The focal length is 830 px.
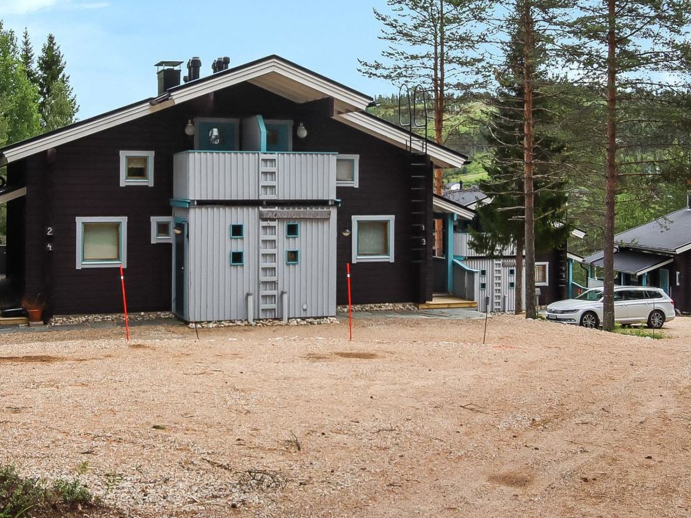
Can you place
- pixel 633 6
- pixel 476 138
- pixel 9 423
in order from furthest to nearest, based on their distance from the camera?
pixel 476 138 → pixel 633 6 → pixel 9 423

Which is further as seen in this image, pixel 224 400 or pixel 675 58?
pixel 675 58

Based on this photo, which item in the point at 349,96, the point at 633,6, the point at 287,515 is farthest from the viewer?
the point at 633,6

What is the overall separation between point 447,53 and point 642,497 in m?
27.2

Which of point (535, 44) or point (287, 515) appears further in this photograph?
point (535, 44)

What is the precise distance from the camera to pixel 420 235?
2309cm

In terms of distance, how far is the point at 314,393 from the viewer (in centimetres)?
1149

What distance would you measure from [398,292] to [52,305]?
9.26 metres

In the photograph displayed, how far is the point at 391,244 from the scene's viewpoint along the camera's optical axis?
22973 millimetres

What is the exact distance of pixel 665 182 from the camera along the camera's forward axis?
27610 millimetres

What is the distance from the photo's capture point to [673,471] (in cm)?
862

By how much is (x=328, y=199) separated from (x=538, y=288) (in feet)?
69.7

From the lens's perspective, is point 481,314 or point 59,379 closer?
point 59,379

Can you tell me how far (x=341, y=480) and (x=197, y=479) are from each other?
131 centimetres

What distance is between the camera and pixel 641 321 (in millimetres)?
32417

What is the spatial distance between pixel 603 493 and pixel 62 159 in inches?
588

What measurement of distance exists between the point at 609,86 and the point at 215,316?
15267 mm

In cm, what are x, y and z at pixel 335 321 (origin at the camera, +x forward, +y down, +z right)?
(2056, 148, -28)

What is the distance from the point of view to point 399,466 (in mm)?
8299

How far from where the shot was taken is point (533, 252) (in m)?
27.2

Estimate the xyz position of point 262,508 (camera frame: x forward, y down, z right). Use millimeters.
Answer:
(6916, 2008, -684)

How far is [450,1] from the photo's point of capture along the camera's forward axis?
28.9 meters

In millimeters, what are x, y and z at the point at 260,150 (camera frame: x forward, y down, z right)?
(19341, -2559, -2008)
